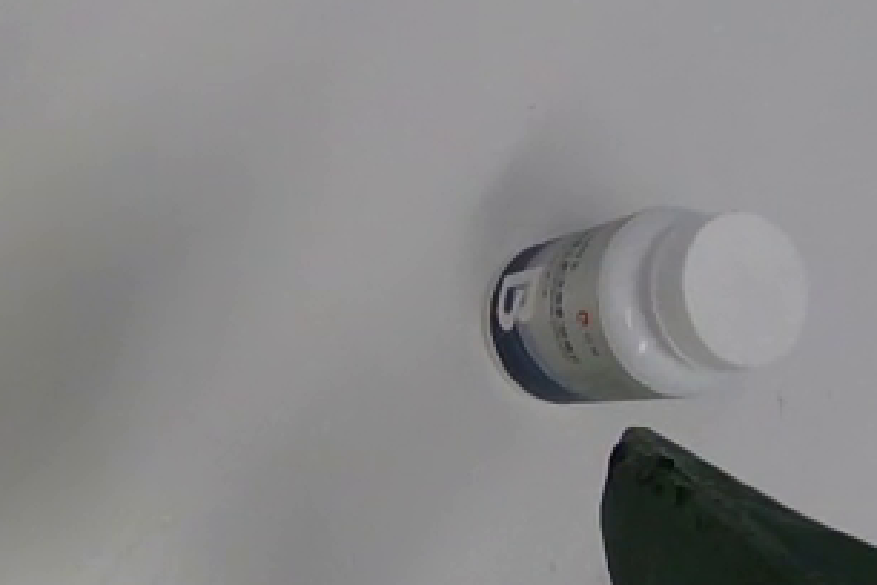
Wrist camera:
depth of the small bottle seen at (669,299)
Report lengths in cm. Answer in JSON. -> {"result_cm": 26.9}
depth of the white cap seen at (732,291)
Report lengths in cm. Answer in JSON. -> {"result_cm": 26.9}
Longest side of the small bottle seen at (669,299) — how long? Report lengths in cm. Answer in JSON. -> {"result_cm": 9.1}
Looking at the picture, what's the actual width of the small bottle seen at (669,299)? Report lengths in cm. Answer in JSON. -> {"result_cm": 4.7}
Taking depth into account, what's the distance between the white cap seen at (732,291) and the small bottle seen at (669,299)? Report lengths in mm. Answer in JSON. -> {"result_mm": 15}
